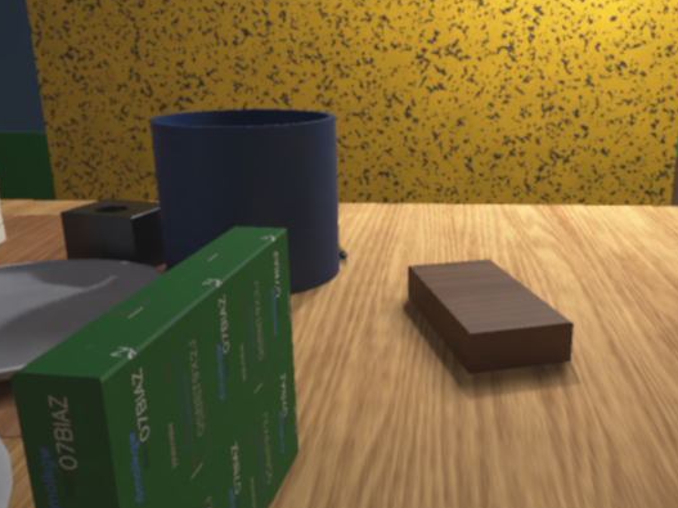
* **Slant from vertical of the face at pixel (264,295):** 0°
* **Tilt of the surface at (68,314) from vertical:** 90°
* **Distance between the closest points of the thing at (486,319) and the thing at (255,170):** 6.6 cm
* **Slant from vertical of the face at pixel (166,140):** 0°
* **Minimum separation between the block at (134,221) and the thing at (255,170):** 1.4 cm
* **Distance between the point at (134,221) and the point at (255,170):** 12.7 cm
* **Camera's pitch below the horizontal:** 17°
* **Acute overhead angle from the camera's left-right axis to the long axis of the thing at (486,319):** 80°
